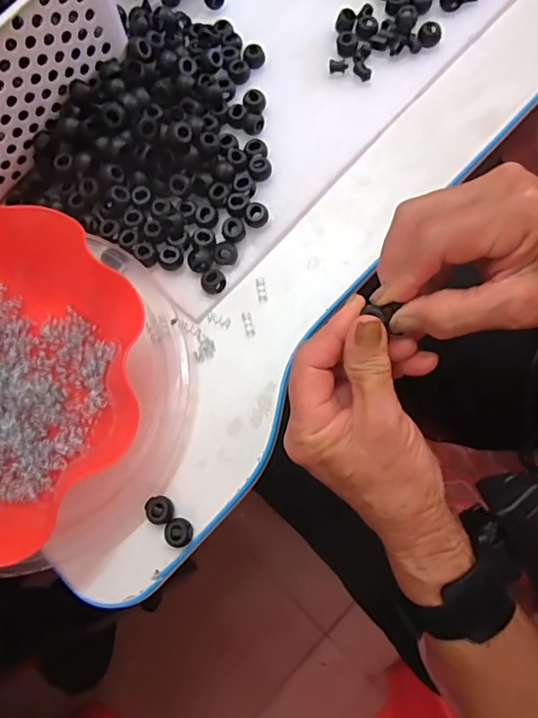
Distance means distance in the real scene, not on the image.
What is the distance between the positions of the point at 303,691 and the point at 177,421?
769 millimetres

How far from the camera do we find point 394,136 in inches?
15.46

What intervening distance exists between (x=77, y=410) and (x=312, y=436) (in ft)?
0.581

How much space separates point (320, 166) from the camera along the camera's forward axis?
38.9 centimetres

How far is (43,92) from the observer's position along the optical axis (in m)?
0.363

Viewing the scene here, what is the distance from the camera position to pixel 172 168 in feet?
1.248

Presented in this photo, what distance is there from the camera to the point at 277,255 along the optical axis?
373mm

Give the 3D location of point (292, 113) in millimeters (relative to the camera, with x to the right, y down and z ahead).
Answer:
(18, -191, 399)

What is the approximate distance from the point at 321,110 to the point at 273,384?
22.0cm

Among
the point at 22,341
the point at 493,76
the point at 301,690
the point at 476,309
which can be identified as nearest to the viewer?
the point at 476,309

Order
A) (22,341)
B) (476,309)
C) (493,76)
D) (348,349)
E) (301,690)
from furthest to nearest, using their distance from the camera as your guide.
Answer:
1. (301,690)
2. (493,76)
3. (22,341)
4. (348,349)
5. (476,309)

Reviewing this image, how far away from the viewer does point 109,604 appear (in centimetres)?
32.5

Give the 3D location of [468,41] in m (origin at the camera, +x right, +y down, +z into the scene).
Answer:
(0.159, -0.253, 0.408)

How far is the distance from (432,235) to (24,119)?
0.999 feet

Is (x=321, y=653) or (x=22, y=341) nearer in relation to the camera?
(x=22, y=341)

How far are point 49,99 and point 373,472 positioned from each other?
1.121 ft

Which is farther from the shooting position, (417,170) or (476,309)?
(417,170)

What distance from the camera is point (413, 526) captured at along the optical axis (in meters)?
0.261

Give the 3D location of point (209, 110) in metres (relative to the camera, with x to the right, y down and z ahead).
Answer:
(-0.046, -0.192, 0.394)

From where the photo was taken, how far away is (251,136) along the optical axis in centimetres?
39.2

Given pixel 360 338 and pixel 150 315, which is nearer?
pixel 360 338

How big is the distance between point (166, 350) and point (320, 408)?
0.468 ft

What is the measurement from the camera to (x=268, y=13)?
42.4 cm
